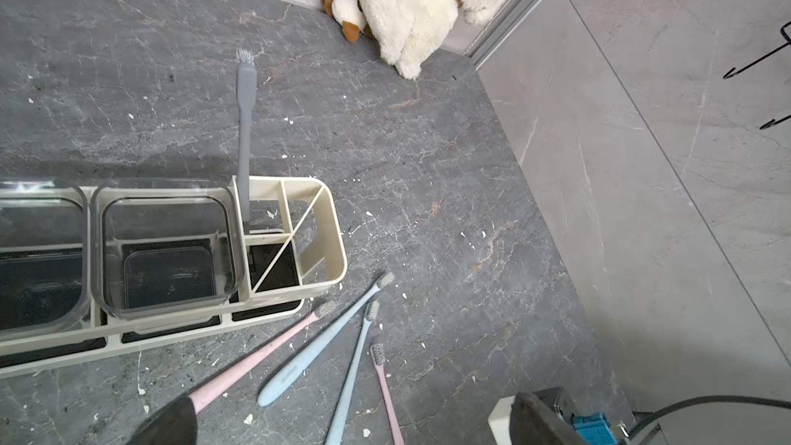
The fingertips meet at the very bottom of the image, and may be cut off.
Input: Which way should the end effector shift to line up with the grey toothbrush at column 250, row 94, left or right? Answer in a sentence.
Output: To center on the grey toothbrush at column 250, row 94, the arm must translate left.
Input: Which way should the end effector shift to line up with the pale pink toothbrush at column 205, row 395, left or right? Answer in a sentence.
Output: To center on the pale pink toothbrush at column 205, row 395, the arm must translate left.
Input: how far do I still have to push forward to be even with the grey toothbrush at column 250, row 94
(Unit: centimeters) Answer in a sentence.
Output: Counting only the direction the gripper points, the grey toothbrush at column 250, row 94 is ahead of the jaw tips by 12.6 centimeters.
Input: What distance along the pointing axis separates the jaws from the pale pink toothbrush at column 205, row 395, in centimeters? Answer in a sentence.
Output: Only counting the approach direction, the pale pink toothbrush at column 205, row 395 is forward of the fingertip plane by 11.5 centimeters.
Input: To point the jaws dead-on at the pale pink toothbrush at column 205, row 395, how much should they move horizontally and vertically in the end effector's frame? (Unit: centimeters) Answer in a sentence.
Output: The in-plane displacement from the gripper axis to the pale pink toothbrush at column 205, row 395 amounts to 11.9 centimeters left and 13.6 centimeters down.
